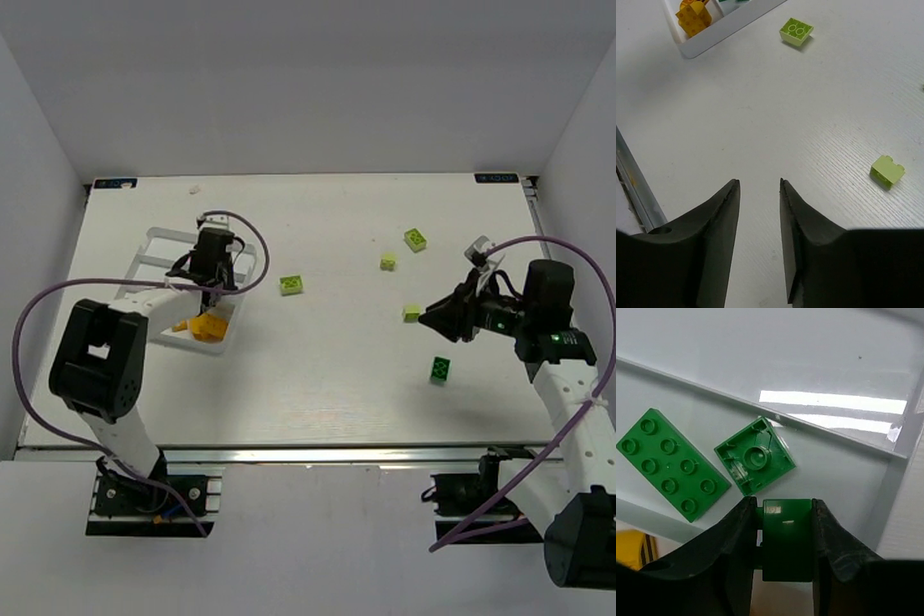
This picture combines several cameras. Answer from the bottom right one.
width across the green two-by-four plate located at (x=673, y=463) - 3 cm
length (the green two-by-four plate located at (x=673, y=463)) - 6 cm
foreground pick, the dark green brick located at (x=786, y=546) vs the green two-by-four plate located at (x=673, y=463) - the dark green brick
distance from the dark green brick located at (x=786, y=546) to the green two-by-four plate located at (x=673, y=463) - 9 cm
